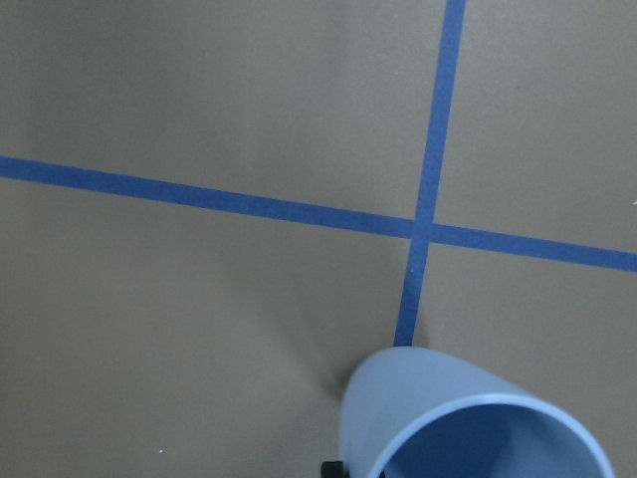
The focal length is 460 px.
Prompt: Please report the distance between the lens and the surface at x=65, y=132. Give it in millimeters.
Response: 221

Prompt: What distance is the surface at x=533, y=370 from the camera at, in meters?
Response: 0.253

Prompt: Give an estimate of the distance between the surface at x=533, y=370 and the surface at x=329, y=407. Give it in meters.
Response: 0.113

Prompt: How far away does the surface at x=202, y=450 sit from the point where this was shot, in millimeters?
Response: 241

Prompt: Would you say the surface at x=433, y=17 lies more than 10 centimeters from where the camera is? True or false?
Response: True.

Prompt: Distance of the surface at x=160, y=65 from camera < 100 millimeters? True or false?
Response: False.

